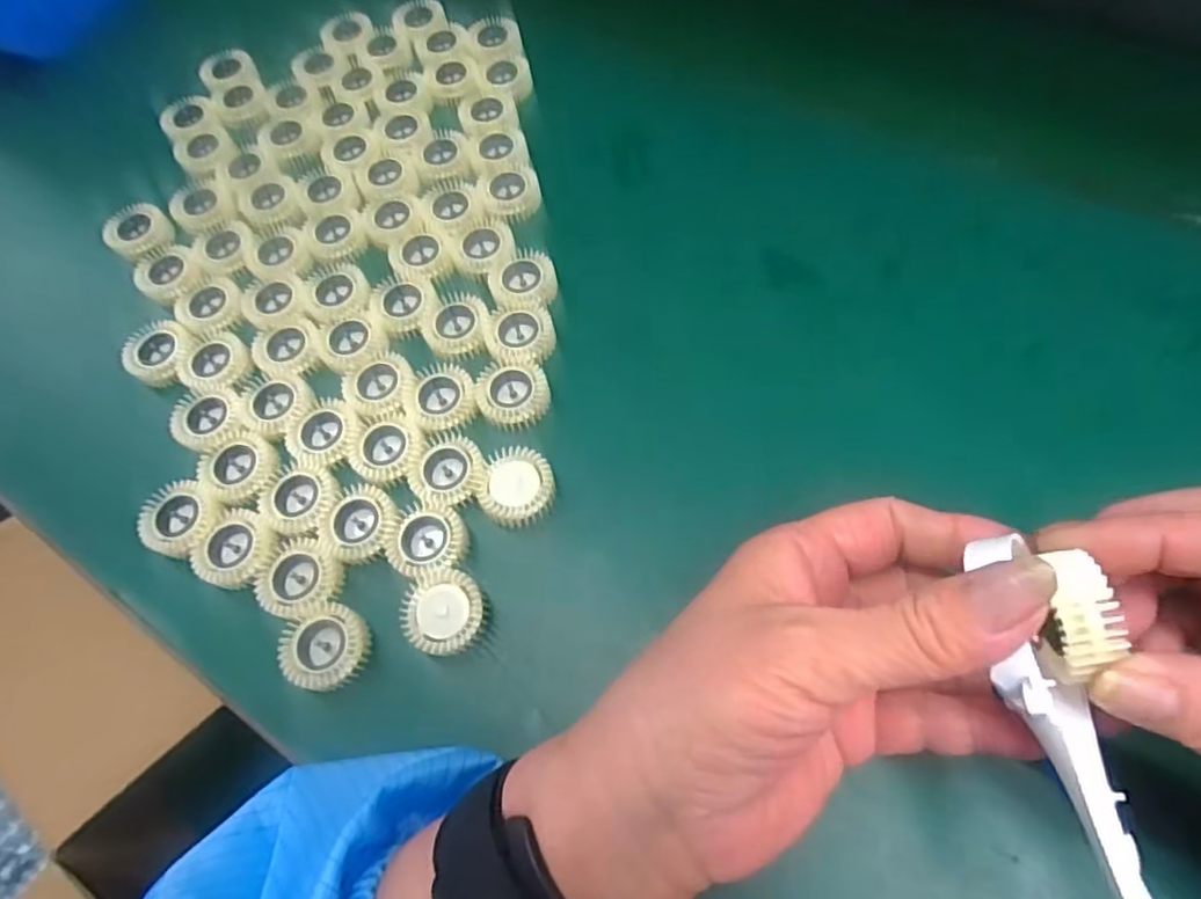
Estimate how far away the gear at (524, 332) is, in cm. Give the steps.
Edge pixels: (484, 336), (556, 336)
Real size ~ 3.3 cm
Size in the image = 556 - 484 = 72 px
Focal length ~ 690 px
Distance from the camera = focal length * real size / size in the image = 690 * 3.3 / 72 = 31.6 cm
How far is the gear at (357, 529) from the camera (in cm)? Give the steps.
Edge pixels: (386, 494), (333, 554)
Real size ~ 3.4 cm
Size in the image = sqrt((386 - 333)**2 + (554 - 494)**2) = 80 px
Distance from the camera = focal length * real size / size in the image = 690 * 3.4 / 80 = 29.3 cm
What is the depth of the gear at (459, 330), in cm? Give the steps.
Edge pixels: (420, 325), (487, 325)
Real size ~ 3.2 cm
Size in the image = 487 - 420 = 67 px
Distance from the camera = focal length * real size / size in the image = 690 * 3.2 / 67 = 33.0 cm
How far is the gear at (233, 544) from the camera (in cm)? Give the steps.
Edge pixels: (260, 516), (203, 581)
Real size ~ 3.7 cm
Size in the image = sqrt((260 - 203)**2 + (581 - 516)**2) = 86 px
Distance from the camera = focal length * real size / size in the image = 690 * 3.7 / 86 = 29.7 cm
